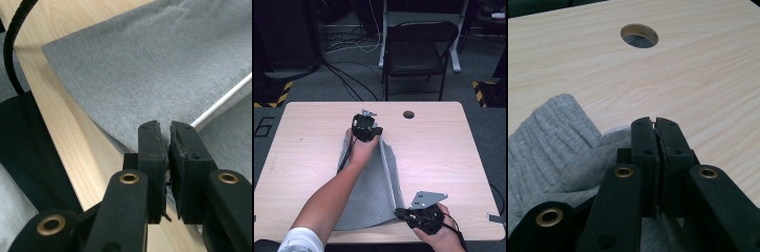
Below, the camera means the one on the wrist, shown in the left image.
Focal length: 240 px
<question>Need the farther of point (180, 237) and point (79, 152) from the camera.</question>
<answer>Point (79, 152)</answer>
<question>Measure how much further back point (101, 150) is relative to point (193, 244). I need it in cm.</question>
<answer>5.0 centimeters</answer>
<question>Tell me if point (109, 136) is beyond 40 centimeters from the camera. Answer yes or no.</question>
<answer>No</answer>
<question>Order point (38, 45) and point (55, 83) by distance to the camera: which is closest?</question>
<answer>Point (55, 83)</answer>
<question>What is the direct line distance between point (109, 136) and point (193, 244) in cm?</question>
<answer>10.3 centimeters</answer>
